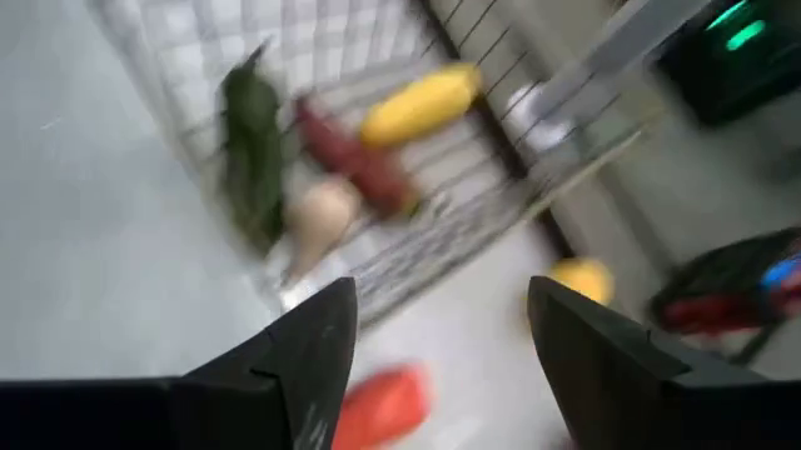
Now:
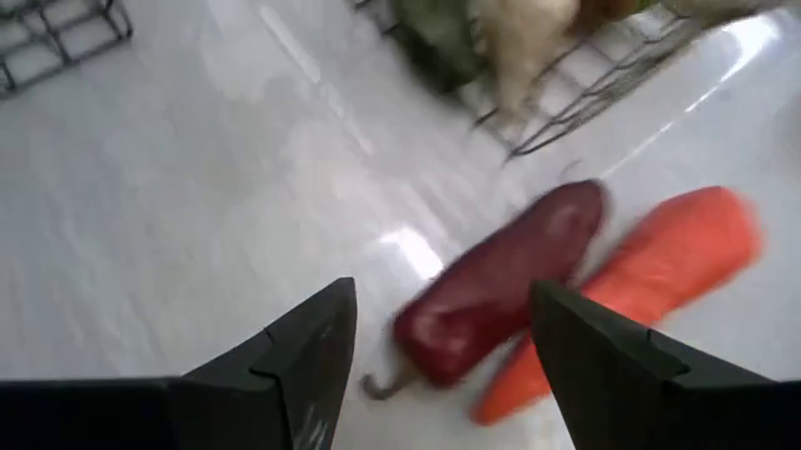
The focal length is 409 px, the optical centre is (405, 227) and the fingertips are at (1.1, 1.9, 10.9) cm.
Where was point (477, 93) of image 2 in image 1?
[279, 251]
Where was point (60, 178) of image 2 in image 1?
out of view
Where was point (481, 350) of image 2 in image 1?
out of view
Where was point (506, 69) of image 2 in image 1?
[304, 245]
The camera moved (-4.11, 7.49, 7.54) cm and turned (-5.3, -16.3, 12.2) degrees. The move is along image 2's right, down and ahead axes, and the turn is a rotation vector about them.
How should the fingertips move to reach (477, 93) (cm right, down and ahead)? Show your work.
Match in image 1: (279, 251)
Lens distortion: small
With the camera's turn undone = (279, 251) rotated by (5.3, 16.3, -12.2) degrees = (402, 226)
Parallax in y = 226 - 93 = 133 px
Pixels from centre = 226 - 227 = -1 px
Depth = (focal length * move down - pixels from centre * move ahead) / parallax = (409 * 7.49 - (-1) * 7.54) / 133 = (3063.41 - (-7.54)) / 133 = 3070.95 / 133 = 23.1 cm
Right of the camera = (x - centre x) * depth / focal length = (477 - 405) * 23.1 / 409 = 4.1 cm
Down from the camera = (y - centre y) * depth / focal length = (93 - 227) * 23.1 / 409 = -7.6 cm
From the fingertips = (right, down, depth) - fingertips = (4.1, -7.6, 23.1) - (1.1, 1.9, 10.9) = (3.0, -9.5, 12.2) cm
If I closed now, would that point be between the fingertips? no
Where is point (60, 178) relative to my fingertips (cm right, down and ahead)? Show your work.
Match in image 1: out of view, so can't triangulate
Estimated depth ≈ 21.2 cm
Right of the camera ≈ -18.2 cm
Down from the camera ≈ -2.6 cm
From the fingertips = (right, down, depth) - fingertips = (-18.2, -2.6, 21.2) - (1.1, 1.9, 10.9) = (-19.3, -4.5, 10.3) cm
If I closed now, would that point be between the fingertips? no
